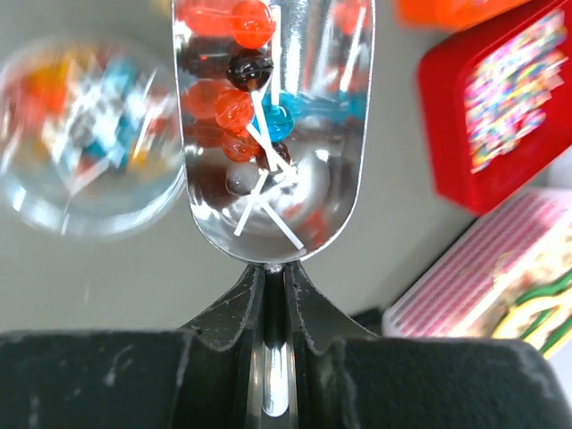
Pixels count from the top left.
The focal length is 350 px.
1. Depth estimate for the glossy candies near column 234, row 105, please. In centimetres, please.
10.8 cm
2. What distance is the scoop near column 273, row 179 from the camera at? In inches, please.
4.6 in
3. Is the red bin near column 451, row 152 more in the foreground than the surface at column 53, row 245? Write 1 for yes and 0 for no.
0
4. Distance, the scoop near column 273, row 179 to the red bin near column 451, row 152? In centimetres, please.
30.7 cm
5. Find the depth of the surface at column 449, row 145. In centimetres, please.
35.9 cm
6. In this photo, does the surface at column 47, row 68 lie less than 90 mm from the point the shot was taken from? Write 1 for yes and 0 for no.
0
